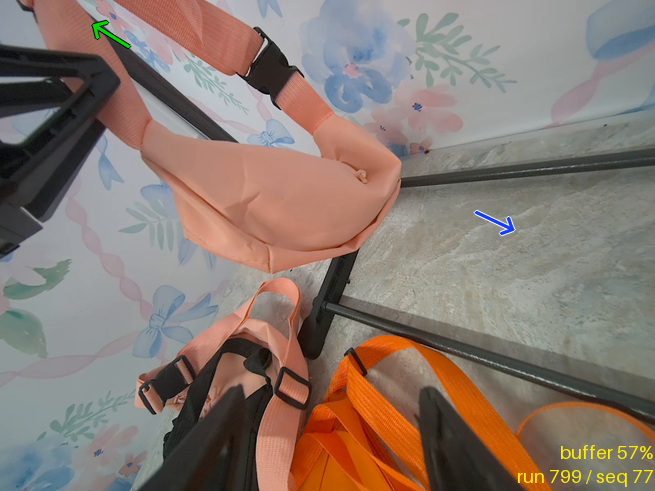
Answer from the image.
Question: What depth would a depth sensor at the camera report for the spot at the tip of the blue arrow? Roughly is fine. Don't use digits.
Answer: two hundred seventy-nine millimetres

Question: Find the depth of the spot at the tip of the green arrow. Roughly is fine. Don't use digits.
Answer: one hundred forty-eight millimetres

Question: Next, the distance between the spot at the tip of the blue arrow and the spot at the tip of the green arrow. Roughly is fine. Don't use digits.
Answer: three hundred fifty-two millimetres

